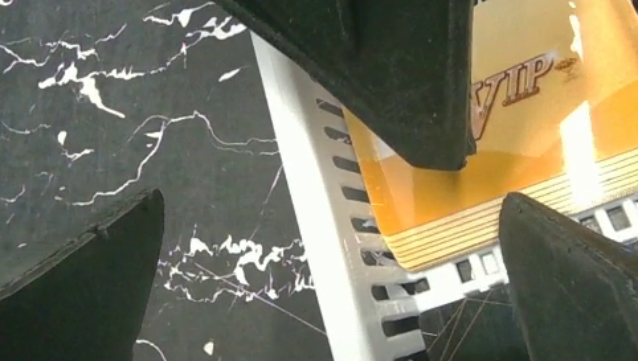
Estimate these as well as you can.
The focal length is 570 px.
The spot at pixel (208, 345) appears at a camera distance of 210 millimetres.
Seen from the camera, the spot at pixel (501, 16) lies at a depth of 159 millimetres.
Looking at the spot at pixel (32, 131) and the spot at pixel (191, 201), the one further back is the spot at pixel (32, 131).
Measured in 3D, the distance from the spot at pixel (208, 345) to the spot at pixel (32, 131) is 146 millimetres.
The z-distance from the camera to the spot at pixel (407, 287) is 168 millimetres.
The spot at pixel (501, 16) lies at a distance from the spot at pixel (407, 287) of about 83 millimetres.
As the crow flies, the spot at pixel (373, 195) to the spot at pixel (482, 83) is 44 millimetres.
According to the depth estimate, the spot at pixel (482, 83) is 159 millimetres from the camera.
